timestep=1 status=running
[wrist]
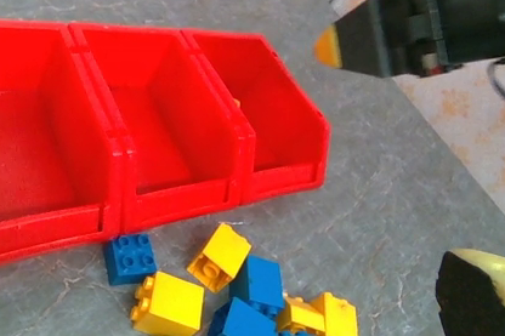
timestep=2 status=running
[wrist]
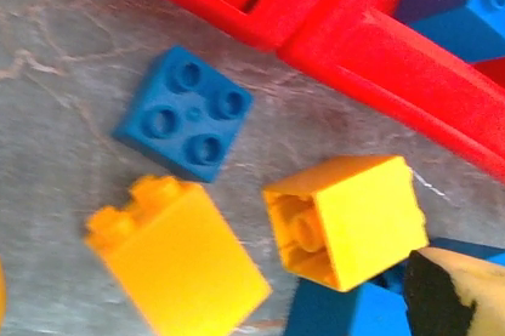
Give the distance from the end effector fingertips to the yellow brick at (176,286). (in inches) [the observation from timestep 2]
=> 1.3
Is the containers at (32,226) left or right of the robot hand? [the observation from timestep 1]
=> left
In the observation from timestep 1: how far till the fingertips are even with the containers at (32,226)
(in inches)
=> 6.8
